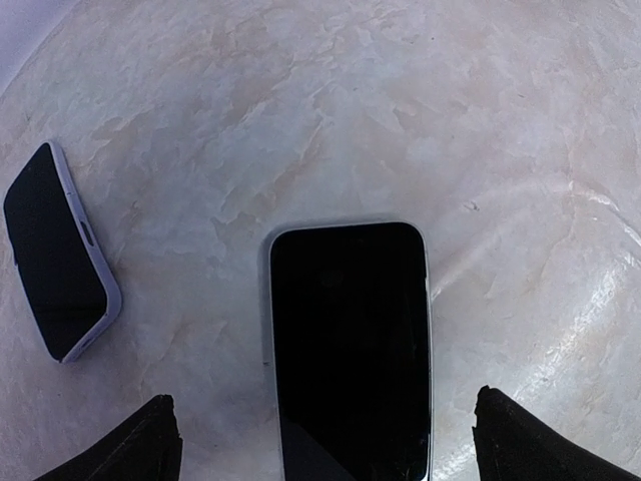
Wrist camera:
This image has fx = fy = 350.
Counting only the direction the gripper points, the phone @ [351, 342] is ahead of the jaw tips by 5.3 centimeters.
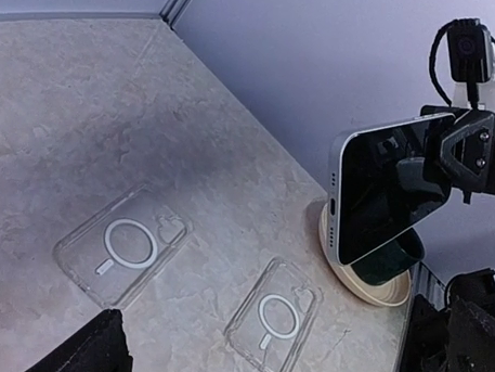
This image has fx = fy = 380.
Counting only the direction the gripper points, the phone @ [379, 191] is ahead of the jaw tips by 10.3 centimeters.
